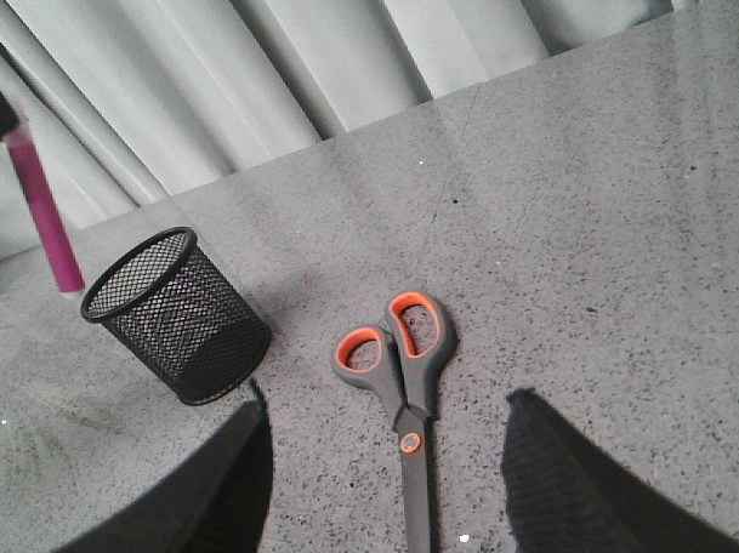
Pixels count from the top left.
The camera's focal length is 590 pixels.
### How far forward of the tool tip is the scissors, along the tool axis?
About 7.8 in

### what's the in-plane offset to the pink pen from the tool tip's line
Left by 8.3 in, up by 1.1 in

### What is the forward (approach-axis) distance from the jaw tips to the pink pen?
About 9.8 in

### Are the gripper and the scissors aligned to within 2 in?
Nope

